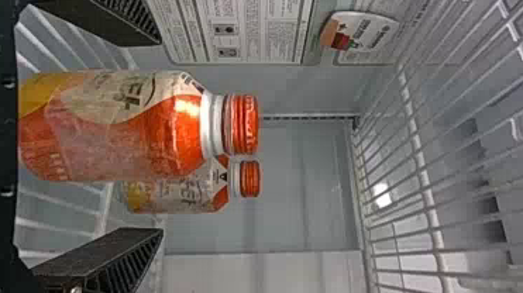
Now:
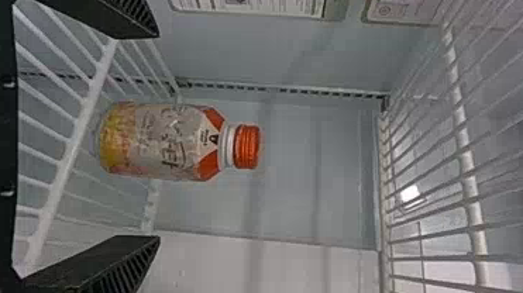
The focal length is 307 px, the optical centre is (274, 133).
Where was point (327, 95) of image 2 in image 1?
[307, 119]
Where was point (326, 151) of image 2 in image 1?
[309, 168]
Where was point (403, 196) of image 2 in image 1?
[378, 203]
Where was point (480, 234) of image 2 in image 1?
[437, 233]
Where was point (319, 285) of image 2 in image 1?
[315, 286]
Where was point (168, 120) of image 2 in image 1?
hidden
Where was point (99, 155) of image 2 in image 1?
[125, 200]
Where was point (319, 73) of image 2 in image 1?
[298, 103]
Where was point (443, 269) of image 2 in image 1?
[414, 262]
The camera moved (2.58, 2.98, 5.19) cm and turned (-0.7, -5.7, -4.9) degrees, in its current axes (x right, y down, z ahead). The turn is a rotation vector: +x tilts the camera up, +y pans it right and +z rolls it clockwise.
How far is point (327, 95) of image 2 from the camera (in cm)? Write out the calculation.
Same point in image 1: (307, 119)
Lens distortion: small
With the camera's turn undone = (307, 119) rotated by (0.7, 5.7, 4.9) degrees = (340, 119)
Disparity in y = 119 - 95 = 24 px
Pixels from centre = 119 - 133 = -14 px
Depth = (focal length × move down - pixels from centre × move ahead) / disparity = (307 × 2.98 - (-14) × 5.19) / 24 = (914.86 - (-72.66)) / 24 = 987.52 / 24 = 41.1 cm
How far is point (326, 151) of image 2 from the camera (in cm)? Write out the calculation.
Same point in image 1: (309, 168)
Lens distortion: small
With the camera's turn undone = (309, 168) rotated by (0.7, 5.7, 4.9) degrees = (337, 169)
Disparity in y = 169 - 151 = 18 px
Pixels from centre = 169 - 133 = 36 px
Depth = (focal length × move down - pixels from centre × move ahead) / disparity = (307 × 2.98 - 36 × 5.19) / 18 = (914.86 - 186.84) / 18 = 728.02 / 18 = 40.4 cm
